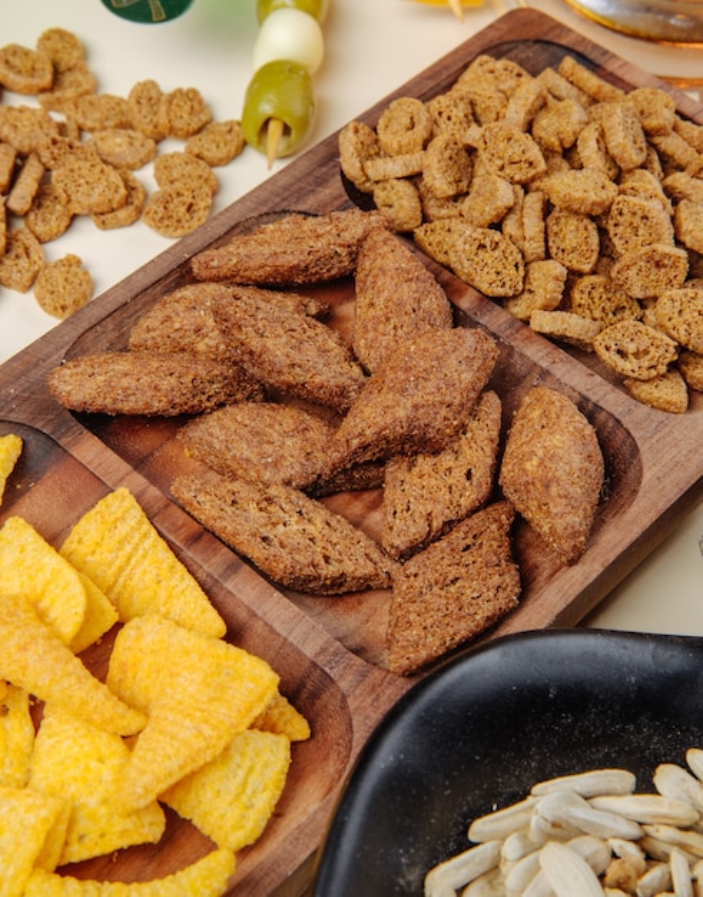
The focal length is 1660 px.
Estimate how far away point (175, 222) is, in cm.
42.7
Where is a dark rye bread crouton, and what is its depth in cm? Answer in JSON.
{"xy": [287, 533], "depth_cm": 34.7}
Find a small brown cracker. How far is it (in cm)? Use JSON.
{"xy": [634, 350], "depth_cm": 36.8}
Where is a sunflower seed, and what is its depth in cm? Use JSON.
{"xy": [586, 817], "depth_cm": 28.0}
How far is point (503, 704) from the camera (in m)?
0.289
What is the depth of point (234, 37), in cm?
47.4
